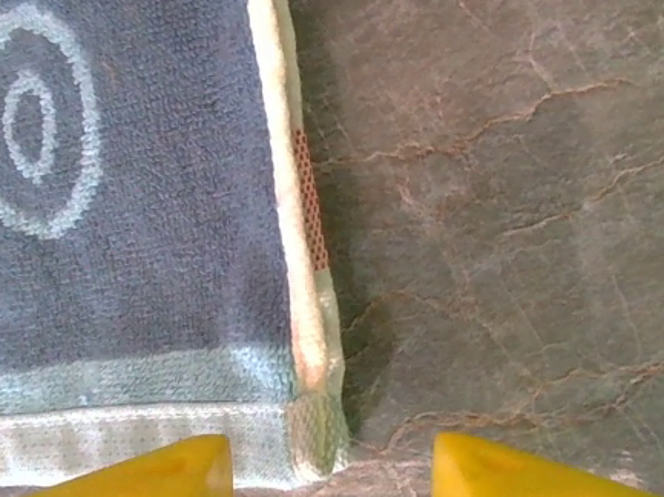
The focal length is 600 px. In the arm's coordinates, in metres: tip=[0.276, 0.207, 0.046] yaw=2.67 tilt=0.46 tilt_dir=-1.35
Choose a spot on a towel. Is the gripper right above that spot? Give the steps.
Towel: at (83, 278)
Spot straight below the gripper: (376, 392)
Offset right in the picture ~ -0.069 m
Offset up in the picture ~ 0.021 m
Picture right, in the arm's axes = (cos(yaw), sin(yaw)) = (cos(2.67), sin(2.67)) = (-0.891, 0.454)
Picture up, in the arm's axes = (-sin(yaw), cos(yaw)) = (-0.454, -0.891)
Move = offset right * picture right + offset up * picture up = -0.069 * (-0.891, 0.454) + 0.021 * (-0.454, -0.891) = (0.052, -0.050) m
New position = tip + move = (0.276, 0.207) + (0.052, -0.050) = (0.328, 0.157) m
Distance to move = sqrt(0.052**2 + (-0.050)**2) = 0.072 m
Lined up (within 0.02 m)? 0.072 >= 0.02, so no
